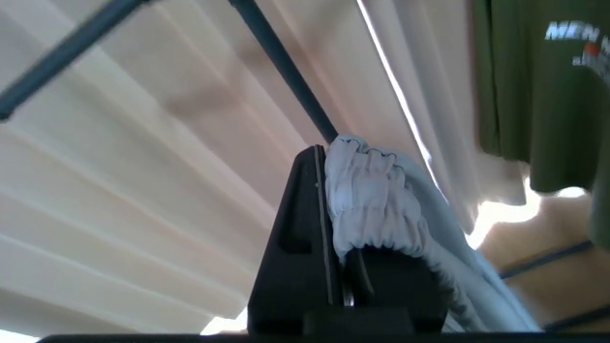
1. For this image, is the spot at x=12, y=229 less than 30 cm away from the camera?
No.
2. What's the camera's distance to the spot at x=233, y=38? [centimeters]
Roughly 54.5 cm.
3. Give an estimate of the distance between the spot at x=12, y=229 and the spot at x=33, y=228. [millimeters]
Roughly 39 mm.
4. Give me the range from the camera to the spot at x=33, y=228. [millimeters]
Roughly 732 mm.
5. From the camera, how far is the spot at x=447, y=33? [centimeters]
Roughly 61.9 cm.
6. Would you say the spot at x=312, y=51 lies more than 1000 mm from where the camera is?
No.
